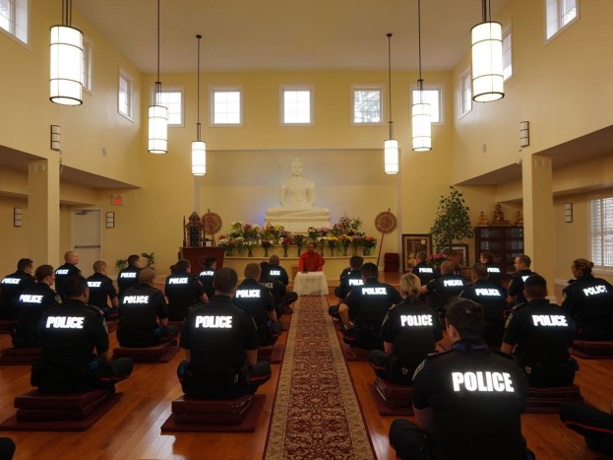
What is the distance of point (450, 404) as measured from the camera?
191 cm

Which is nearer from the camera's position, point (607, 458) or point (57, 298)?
point (607, 458)

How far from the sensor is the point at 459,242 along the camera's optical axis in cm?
1330

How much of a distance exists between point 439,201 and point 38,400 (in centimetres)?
1225

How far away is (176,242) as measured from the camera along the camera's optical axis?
548 inches

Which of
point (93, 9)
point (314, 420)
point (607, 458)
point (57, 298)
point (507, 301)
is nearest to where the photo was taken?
point (607, 458)

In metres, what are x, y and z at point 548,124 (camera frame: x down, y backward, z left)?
(-1.86, -8.04, -4.28)

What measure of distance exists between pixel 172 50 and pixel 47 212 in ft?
19.7

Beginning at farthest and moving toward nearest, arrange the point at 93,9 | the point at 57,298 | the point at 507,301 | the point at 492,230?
the point at 492,230, the point at 93,9, the point at 507,301, the point at 57,298

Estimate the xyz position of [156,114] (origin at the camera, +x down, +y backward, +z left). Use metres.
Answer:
(-2.05, -8.12, 2.66)

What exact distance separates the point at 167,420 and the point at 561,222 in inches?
451

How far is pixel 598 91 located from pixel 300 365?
18.9 ft

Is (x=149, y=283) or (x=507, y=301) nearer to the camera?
(x=149, y=283)

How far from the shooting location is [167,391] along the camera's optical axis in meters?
4.09

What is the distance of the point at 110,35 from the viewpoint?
1143 centimetres

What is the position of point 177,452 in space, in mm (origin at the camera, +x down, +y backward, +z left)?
(1414, -2904, 819)

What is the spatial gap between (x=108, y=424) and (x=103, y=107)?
9.77 metres

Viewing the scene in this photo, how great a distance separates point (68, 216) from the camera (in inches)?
541

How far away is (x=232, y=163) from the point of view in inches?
569

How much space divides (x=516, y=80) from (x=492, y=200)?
4.77m

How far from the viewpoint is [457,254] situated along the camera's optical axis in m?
7.14

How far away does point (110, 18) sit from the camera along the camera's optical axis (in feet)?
34.3
